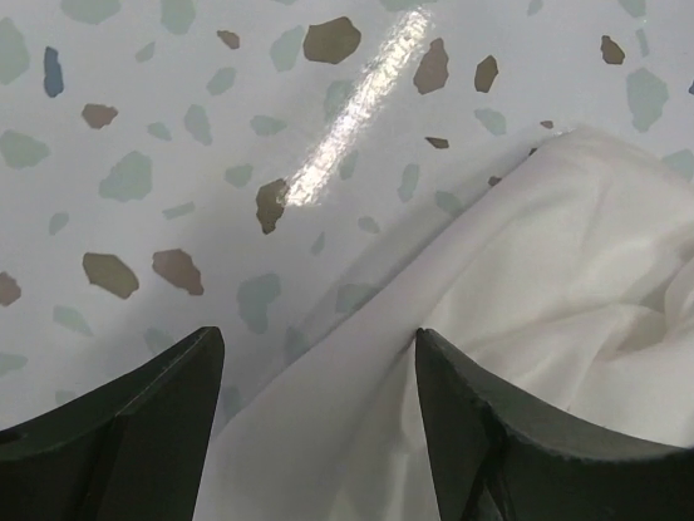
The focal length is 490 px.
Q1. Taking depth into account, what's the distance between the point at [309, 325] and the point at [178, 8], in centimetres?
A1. 12.0 centimetres

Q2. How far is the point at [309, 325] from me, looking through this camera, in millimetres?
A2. 178 millimetres

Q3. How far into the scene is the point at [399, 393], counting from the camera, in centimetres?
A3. 16.4 centimetres

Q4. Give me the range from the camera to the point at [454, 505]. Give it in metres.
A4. 0.102 metres

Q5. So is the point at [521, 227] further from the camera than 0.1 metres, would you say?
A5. Yes

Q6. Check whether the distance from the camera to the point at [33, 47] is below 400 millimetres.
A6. Yes

